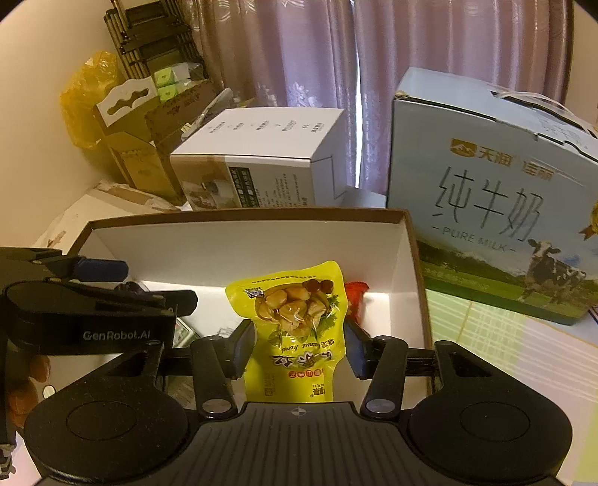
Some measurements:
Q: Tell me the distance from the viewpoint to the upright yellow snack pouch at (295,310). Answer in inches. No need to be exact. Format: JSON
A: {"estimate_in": 5}
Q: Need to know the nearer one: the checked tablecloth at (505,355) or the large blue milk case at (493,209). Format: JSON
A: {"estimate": "large blue milk case"}
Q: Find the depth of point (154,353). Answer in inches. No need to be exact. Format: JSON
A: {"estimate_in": 3}
